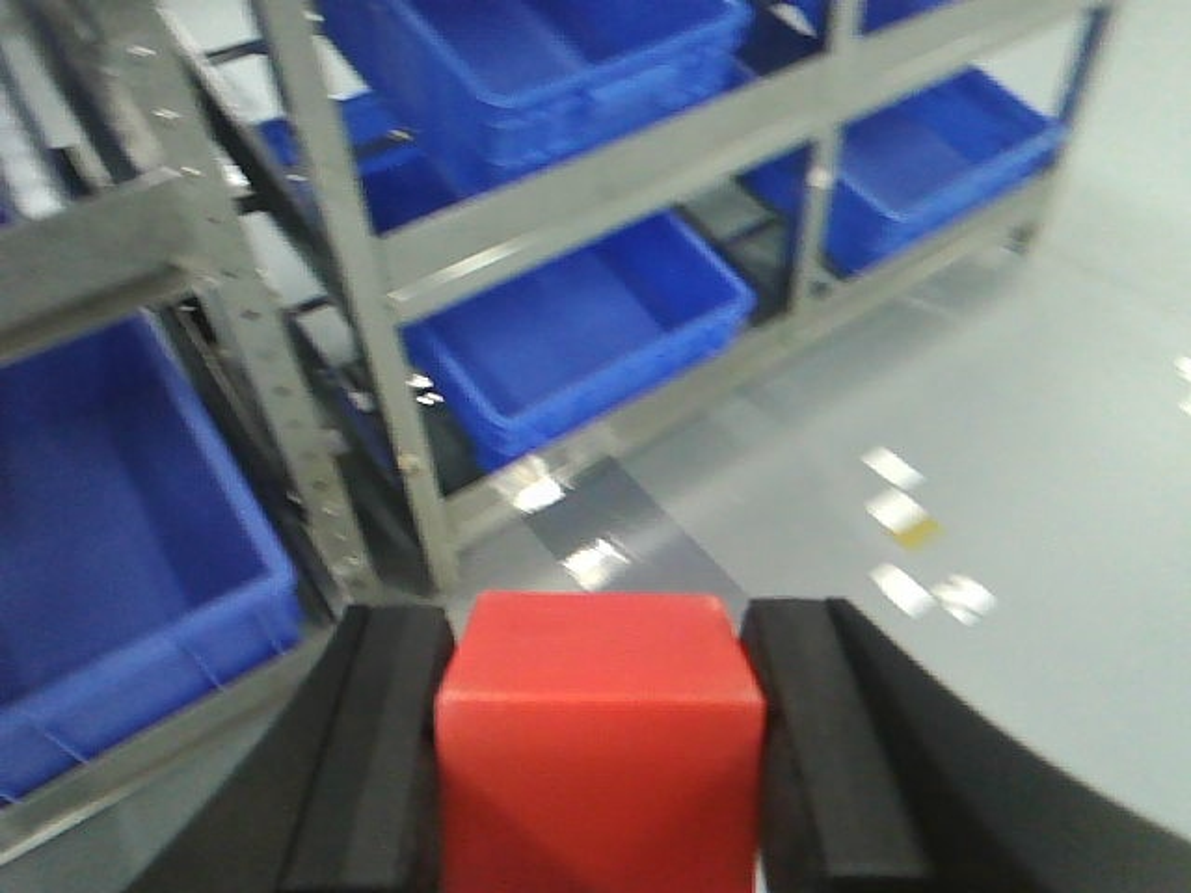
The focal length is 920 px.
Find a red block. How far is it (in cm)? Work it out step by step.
Pixel: (600, 746)
Endpoints: (436, 742), (763, 742)
Apparent size = 763 - 436 = 327 px
True size ≈ 3.5 cm
Depth = focal length · true size / apparent size = 920 · 3.5 / 327 = 9.8 cm
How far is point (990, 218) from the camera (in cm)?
147.5
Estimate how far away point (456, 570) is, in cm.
122.9
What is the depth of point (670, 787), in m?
0.101
